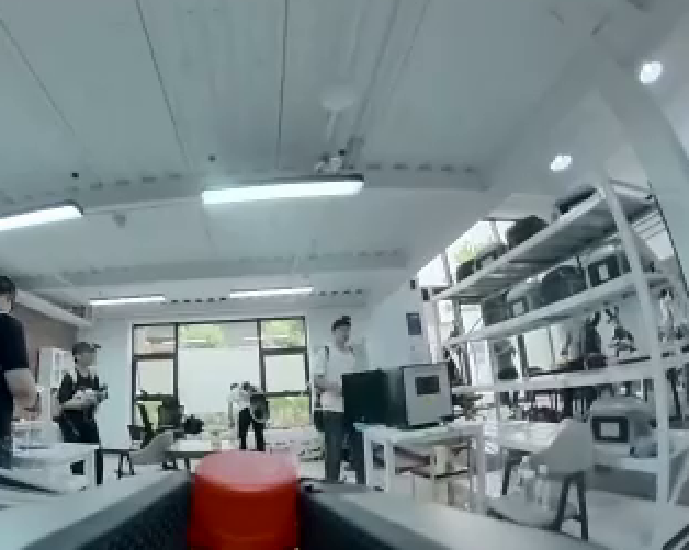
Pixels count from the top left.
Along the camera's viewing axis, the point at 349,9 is one hundred fifty-seven centimetres out.
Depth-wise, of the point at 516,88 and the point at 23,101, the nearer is the point at 23,101.
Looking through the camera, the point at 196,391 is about five hundred sixteen centimetres away.
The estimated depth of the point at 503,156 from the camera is two hundred ninety-seven centimetres.
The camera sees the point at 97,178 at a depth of two hundred twenty-two centimetres.
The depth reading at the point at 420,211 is three hundred ninety-two centimetres.
